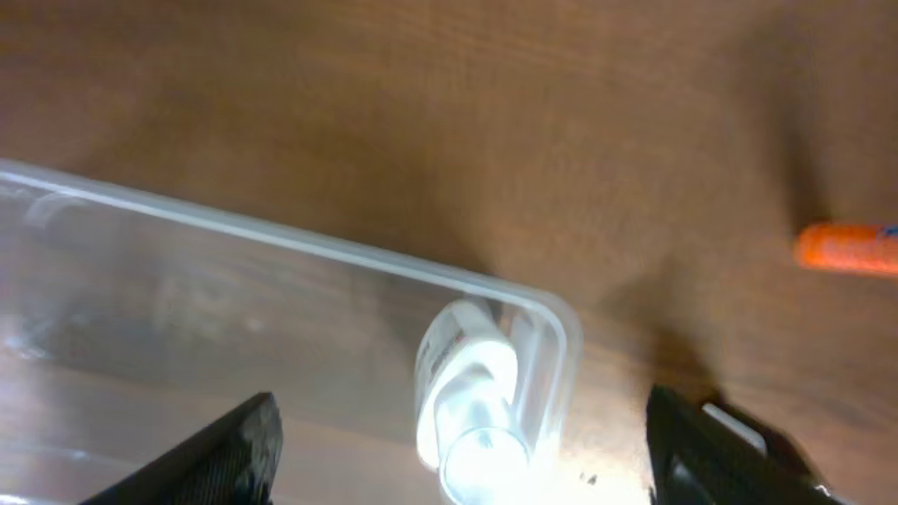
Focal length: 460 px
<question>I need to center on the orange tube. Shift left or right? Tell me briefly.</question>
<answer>Pretty sure it's right.</answer>
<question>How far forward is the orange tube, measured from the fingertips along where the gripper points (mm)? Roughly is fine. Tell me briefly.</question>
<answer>The orange tube is 166 mm ahead.</answer>
